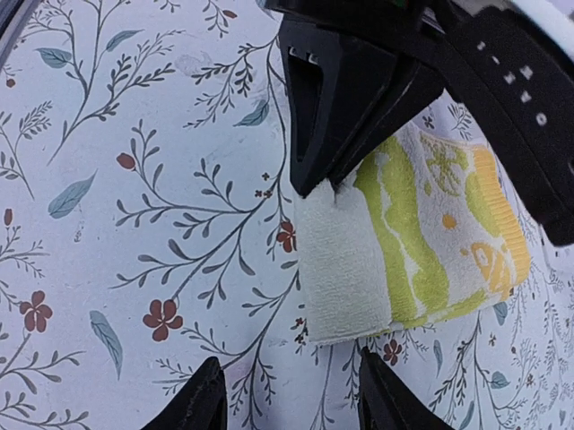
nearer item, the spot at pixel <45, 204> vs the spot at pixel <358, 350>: spot at pixel <45, 204>
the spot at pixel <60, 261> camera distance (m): 0.112
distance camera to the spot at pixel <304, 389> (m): 0.133
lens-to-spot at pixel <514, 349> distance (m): 0.189
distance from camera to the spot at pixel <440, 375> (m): 0.160
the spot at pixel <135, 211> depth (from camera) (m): 0.131
